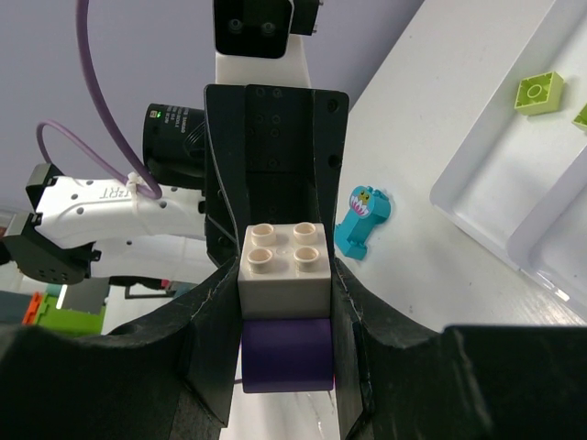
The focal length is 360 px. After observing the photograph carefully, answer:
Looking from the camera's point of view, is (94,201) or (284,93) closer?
(284,93)

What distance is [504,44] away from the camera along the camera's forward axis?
0.419 meters

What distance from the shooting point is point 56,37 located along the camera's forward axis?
54.2cm

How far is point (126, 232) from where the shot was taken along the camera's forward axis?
0.382 meters

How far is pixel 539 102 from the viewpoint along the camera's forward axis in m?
0.346

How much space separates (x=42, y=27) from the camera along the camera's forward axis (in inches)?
20.85

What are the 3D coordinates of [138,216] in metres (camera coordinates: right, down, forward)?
(-0.163, -0.001, 0.362)

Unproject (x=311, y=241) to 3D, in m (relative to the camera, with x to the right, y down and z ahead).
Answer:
(0.004, 0.009, 0.141)

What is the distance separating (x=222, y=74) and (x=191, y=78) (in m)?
0.467

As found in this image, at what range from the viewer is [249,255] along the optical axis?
129mm

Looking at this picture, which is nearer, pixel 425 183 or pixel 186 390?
pixel 186 390

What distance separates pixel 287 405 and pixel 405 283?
32.0 cm

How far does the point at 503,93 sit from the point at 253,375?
37.7 cm

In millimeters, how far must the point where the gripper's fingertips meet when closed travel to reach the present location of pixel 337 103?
105

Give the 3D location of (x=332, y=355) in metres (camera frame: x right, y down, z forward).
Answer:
(0.011, 0.047, 0.122)

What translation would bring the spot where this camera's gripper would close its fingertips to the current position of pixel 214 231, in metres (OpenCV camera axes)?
(-0.048, -0.010, 0.072)

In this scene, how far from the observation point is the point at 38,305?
7.243ft

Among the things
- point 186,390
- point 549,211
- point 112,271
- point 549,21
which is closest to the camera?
point 186,390

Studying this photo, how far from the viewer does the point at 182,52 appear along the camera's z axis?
1.944 ft

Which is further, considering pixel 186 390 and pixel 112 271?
pixel 112 271

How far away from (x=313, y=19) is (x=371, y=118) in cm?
43.6

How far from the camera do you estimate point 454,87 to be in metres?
0.471

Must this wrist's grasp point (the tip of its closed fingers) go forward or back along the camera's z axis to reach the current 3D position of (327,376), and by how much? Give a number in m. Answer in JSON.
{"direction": "back", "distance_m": 0.028}

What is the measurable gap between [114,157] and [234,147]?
1.959 ft

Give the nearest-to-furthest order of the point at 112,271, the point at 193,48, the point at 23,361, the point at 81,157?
the point at 23,361
the point at 112,271
the point at 193,48
the point at 81,157

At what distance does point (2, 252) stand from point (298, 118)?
37.4 centimetres

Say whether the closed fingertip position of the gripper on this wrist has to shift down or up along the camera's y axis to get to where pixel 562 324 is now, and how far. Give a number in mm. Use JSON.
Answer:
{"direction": "down", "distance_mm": 70}
